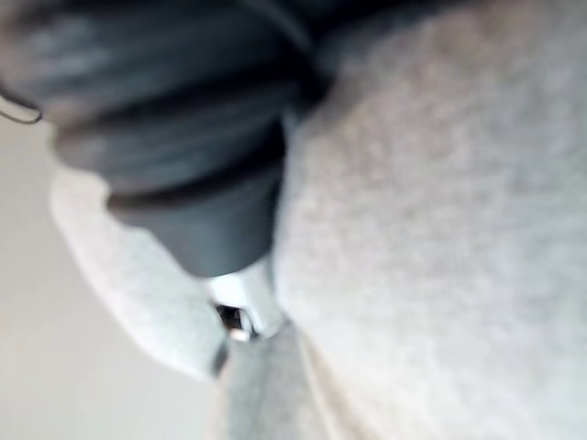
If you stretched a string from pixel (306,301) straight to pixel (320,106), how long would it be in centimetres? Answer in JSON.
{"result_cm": 4.5}
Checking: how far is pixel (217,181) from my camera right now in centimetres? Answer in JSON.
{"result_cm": 5.8}
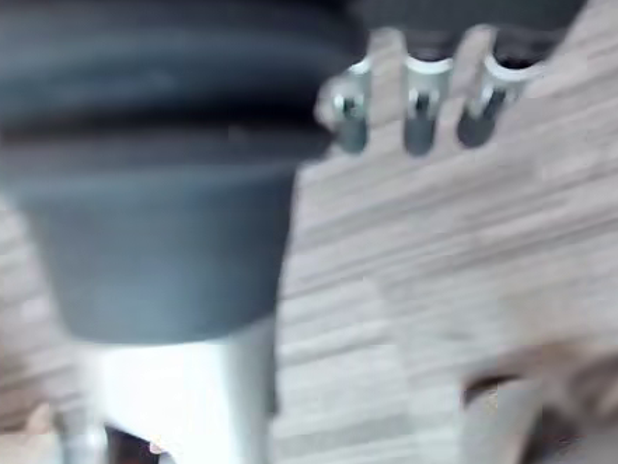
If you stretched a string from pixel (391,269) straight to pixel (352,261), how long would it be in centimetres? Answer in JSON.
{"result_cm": 5.7}
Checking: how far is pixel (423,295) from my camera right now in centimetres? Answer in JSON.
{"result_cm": 52.7}
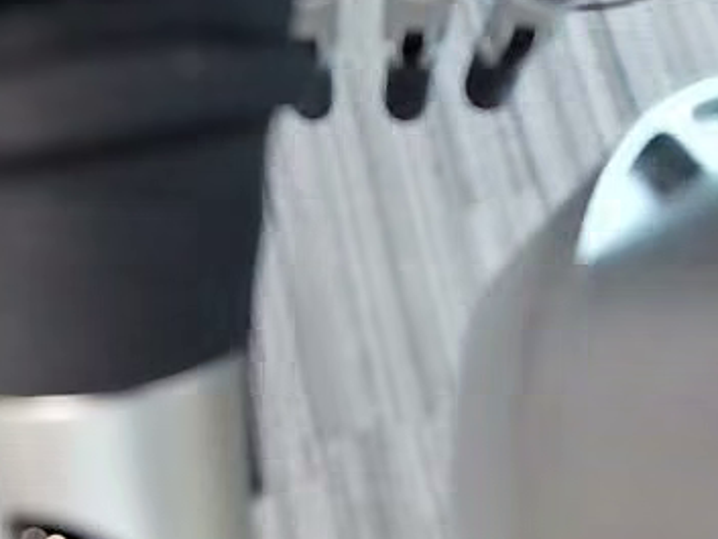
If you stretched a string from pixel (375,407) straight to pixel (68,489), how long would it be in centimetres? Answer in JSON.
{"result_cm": 60.8}
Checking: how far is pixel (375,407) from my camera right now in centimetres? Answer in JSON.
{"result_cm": 65.4}
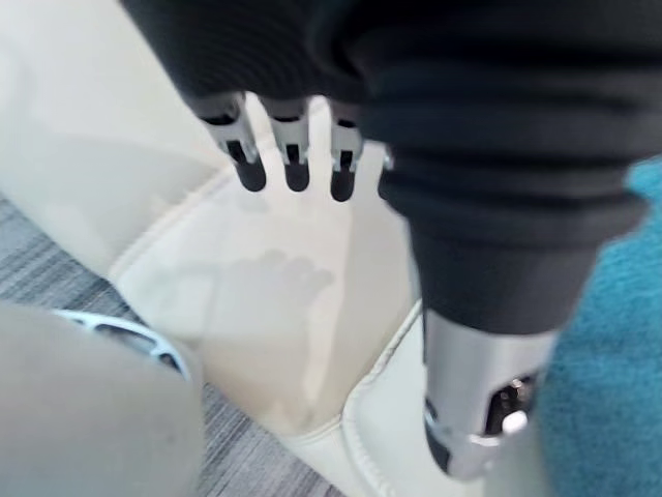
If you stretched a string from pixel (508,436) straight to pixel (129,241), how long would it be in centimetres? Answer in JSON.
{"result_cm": 22.0}
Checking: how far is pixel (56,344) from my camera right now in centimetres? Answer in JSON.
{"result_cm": 12.3}
